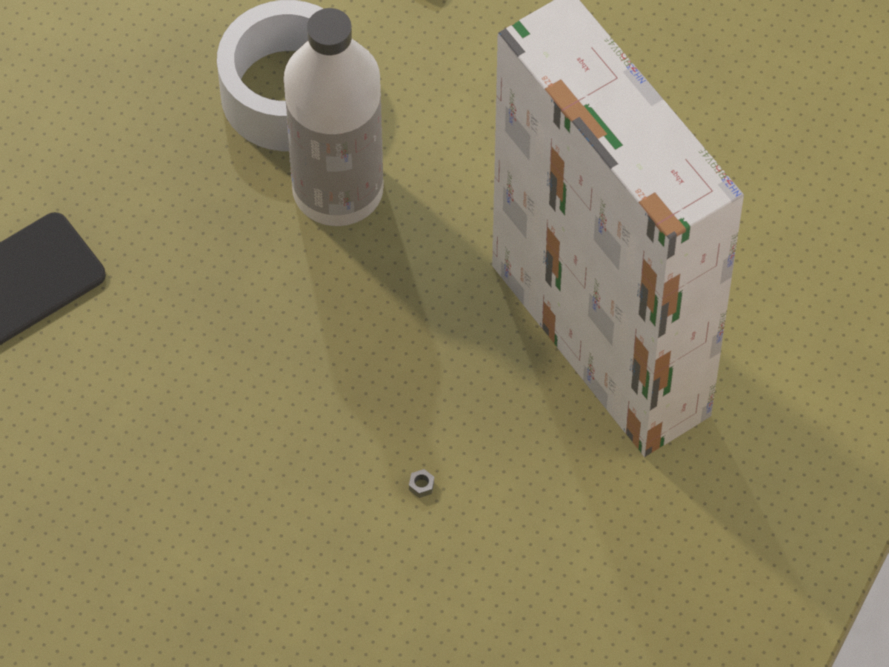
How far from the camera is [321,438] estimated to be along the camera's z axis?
2.37 m

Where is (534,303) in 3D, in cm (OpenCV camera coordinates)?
(6.3, -2.1, 239.9)

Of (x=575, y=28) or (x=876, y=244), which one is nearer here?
(x=575, y=28)

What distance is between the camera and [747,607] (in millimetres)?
2309

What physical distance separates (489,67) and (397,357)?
0.833 feet

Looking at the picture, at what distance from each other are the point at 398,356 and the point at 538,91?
1.000ft

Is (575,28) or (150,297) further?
(150,297)

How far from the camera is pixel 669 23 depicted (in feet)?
8.34

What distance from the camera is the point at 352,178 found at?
7.881 feet

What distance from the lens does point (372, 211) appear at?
2460 mm

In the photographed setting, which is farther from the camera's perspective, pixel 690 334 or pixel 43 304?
pixel 43 304

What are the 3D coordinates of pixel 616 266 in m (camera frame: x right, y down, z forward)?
(0.112, -0.044, 2.212)

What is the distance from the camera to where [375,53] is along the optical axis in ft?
8.29

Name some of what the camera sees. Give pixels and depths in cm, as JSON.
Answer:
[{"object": "box", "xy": [611, 222], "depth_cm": 217.7}]

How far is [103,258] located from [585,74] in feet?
1.48

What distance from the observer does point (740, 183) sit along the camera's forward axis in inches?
97.35

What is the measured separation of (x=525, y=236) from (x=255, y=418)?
0.23m

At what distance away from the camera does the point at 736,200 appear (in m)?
2.12
